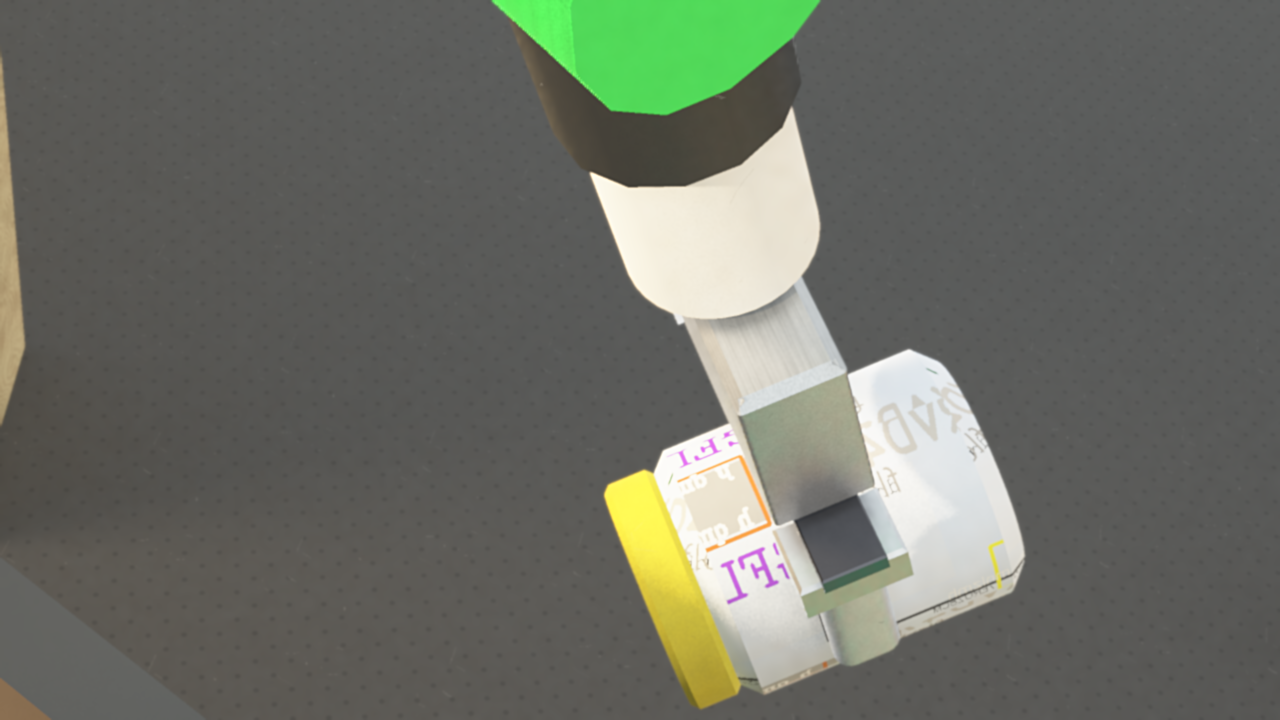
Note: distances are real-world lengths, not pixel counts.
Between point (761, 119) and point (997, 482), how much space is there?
18.0cm

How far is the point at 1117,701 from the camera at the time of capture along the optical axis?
1888mm

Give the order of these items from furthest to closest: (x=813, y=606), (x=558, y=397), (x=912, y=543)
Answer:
(x=558, y=397), (x=912, y=543), (x=813, y=606)

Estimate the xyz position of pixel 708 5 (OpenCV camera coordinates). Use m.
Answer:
(0.012, -0.063, 0.385)

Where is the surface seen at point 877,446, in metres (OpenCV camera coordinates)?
(0.063, 0.023, 0.578)

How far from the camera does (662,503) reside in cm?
58.8

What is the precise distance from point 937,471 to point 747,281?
0.12m

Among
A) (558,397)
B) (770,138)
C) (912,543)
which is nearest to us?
(770,138)

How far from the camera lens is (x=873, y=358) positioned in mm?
2145

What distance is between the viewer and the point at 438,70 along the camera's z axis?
7.754 feet

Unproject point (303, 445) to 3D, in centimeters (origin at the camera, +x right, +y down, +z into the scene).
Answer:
(-30.5, 7.7, 195.8)

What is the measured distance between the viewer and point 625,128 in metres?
0.42

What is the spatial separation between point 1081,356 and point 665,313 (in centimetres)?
42.6

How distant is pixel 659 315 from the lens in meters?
2.14

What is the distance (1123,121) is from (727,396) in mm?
2083

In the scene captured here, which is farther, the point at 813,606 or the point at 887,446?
the point at 887,446

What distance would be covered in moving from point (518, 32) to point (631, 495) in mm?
199

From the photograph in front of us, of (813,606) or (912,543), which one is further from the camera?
(912,543)

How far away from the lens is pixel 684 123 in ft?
1.39

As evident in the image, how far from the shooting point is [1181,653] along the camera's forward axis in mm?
1937

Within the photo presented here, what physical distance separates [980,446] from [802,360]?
11.8cm

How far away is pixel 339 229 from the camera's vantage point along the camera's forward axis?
2.16m
